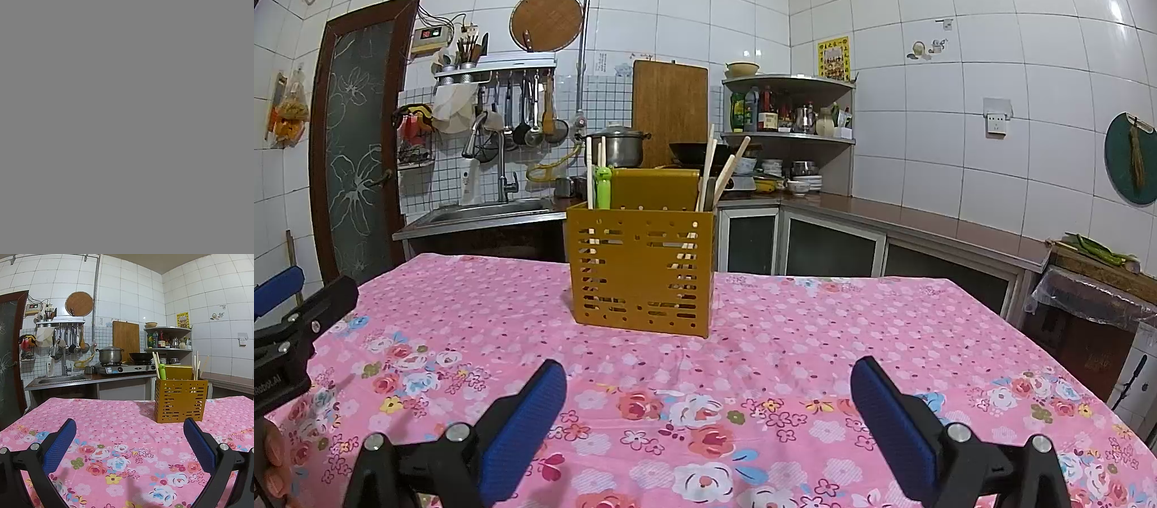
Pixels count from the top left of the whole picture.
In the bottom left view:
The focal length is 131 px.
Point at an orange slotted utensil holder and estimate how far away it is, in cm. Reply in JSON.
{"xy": [180, 400], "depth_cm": 35.2}
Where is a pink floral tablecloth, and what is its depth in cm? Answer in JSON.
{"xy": [108, 438], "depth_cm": 28.5}
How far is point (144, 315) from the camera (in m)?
1.906
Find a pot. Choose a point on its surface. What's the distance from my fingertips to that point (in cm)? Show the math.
Where the fingertips would meet: at (128, 417), depth ≈ 13.1 cm
Pot: at (110, 355), depth ≈ 130.3 cm
Ahead = object depth − fingertip depth = 130.3 − 13.1 = 117.2 cm
Right of the fingertips ≈ -18.5 cm
Down from the fingertips ≈ -31.7 cm
Total distance = √(ahead² + right² + down²) = √(117.2² + (-18.5)² + (-31.7)²) = 122.8 cm
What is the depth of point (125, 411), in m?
0.448
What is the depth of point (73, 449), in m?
0.233
